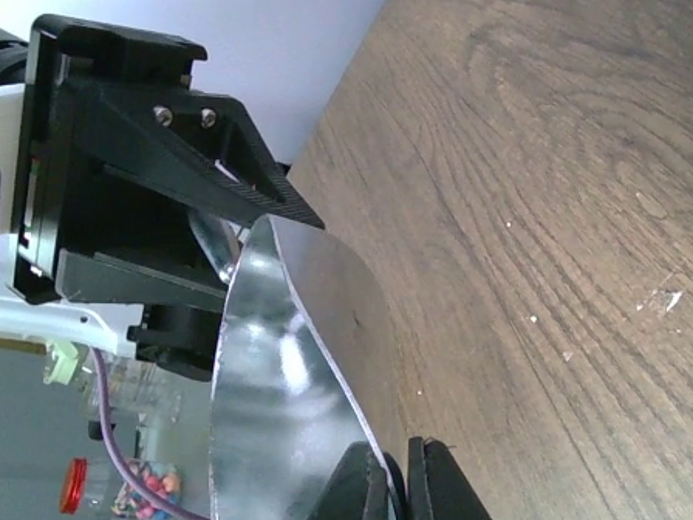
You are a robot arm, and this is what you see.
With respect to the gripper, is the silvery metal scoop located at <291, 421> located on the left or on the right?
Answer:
left
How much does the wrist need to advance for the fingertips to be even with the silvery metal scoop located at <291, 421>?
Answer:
about 4.3cm
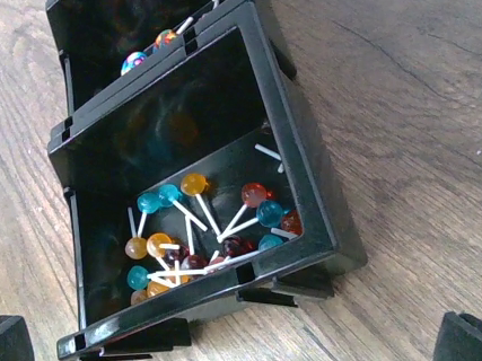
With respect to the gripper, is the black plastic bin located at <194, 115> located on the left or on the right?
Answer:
left
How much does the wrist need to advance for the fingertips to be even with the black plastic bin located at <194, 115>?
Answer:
about 16.6cm
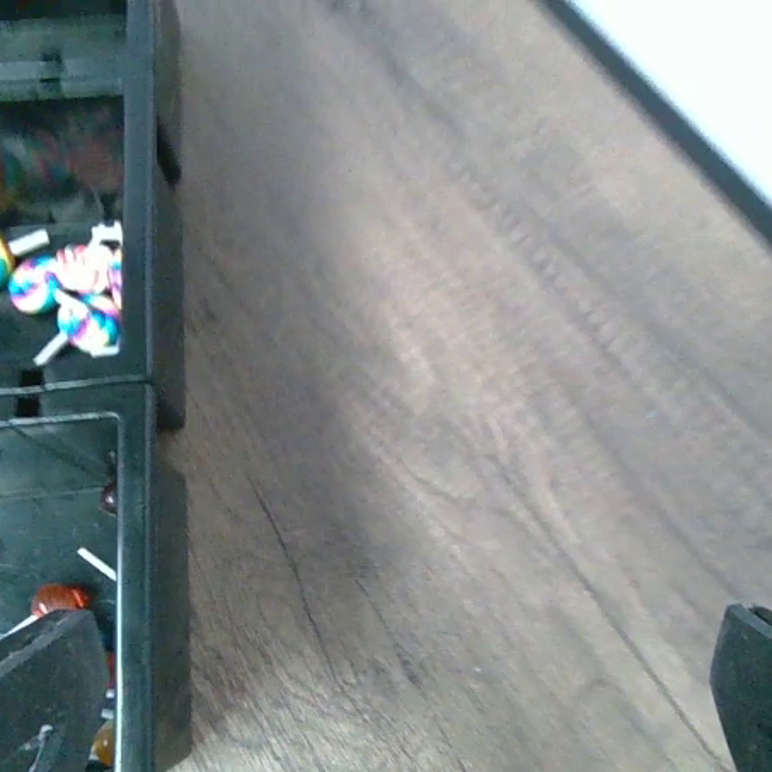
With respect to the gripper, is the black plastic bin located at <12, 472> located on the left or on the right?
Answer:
left
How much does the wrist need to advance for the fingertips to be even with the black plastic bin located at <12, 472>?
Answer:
about 12.5cm
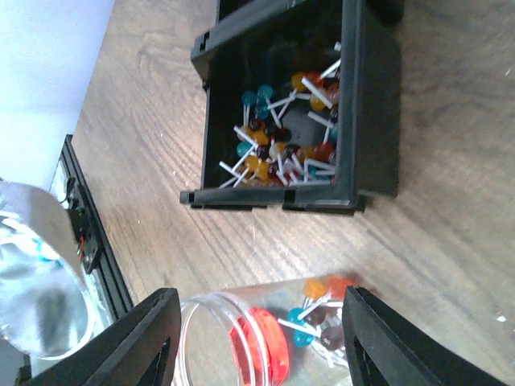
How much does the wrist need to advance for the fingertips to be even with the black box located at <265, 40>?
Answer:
about 16.0cm
